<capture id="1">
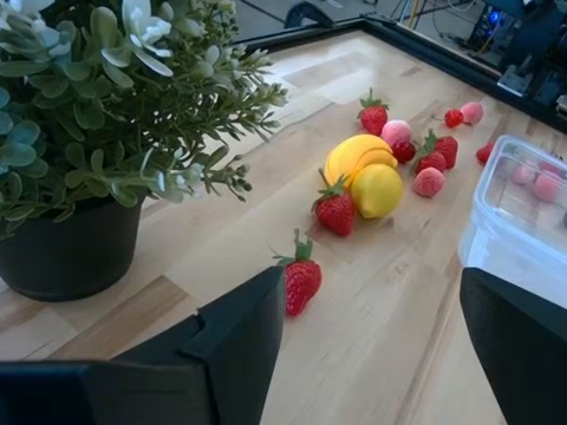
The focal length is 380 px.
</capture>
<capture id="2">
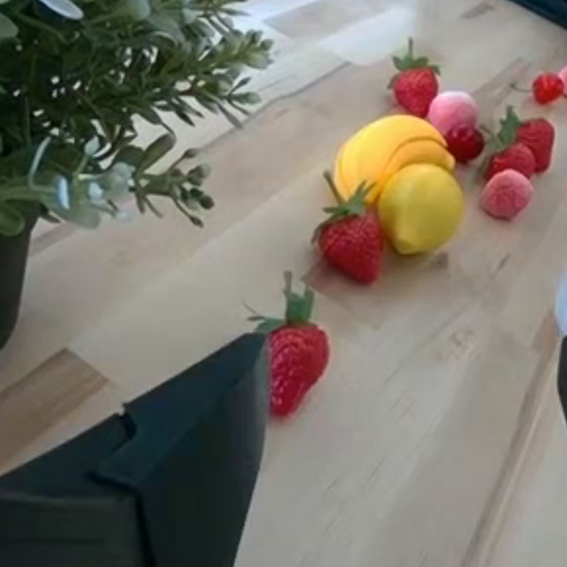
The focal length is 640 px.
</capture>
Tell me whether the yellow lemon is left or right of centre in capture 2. right
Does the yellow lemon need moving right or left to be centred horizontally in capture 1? left
